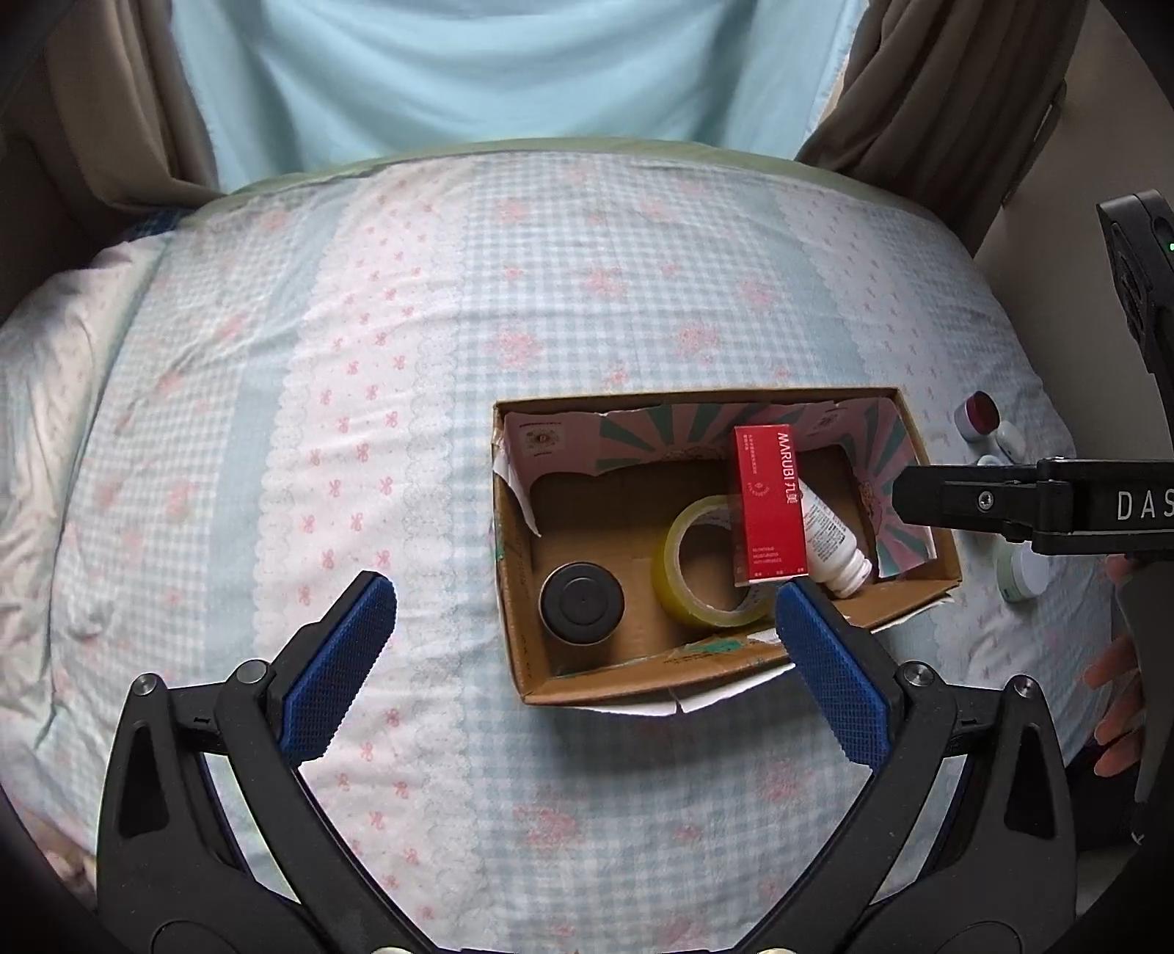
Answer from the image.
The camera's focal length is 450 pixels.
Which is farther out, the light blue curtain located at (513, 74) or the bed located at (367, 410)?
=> light blue curtain
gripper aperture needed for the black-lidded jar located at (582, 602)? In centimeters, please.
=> 5.2
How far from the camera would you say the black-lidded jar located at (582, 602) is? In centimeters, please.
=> 26.8
